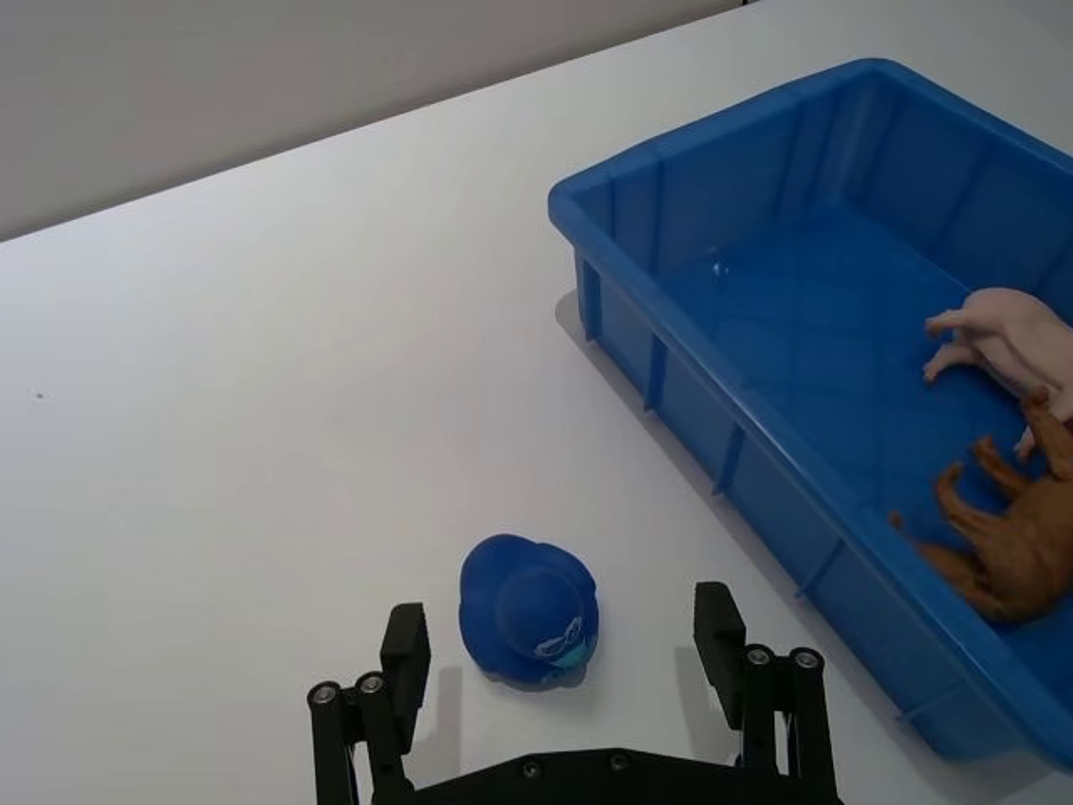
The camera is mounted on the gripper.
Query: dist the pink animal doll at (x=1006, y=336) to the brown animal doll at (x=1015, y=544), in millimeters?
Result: 92mm
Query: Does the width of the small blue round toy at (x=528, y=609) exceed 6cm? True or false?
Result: false
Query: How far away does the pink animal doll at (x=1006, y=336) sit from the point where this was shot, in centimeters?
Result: 25cm
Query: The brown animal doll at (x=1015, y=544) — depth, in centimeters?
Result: 20cm
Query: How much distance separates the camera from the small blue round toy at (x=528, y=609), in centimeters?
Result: 19cm
